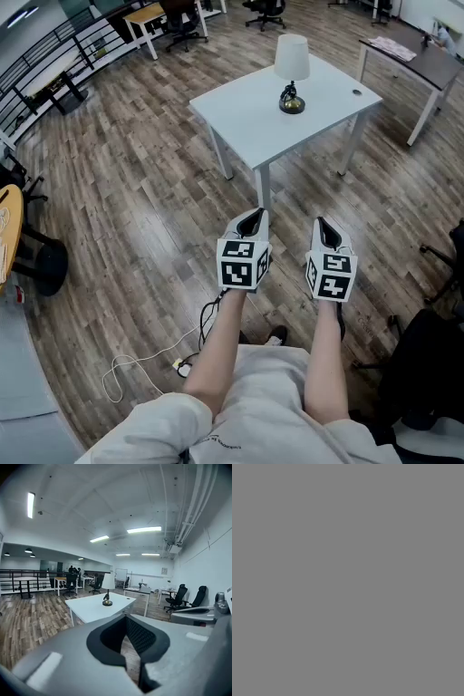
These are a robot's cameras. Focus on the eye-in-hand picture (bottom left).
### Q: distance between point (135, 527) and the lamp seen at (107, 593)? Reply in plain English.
Straight line: 3.27 m.

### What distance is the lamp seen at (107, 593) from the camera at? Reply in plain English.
0.81 m from the camera.

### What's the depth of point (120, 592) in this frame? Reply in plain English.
About 4.35 m from the camera.

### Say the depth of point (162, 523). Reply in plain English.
About 1.88 m from the camera.

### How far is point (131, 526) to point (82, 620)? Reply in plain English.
Best guess: 3.62 m.

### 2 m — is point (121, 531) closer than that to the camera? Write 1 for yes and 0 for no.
0

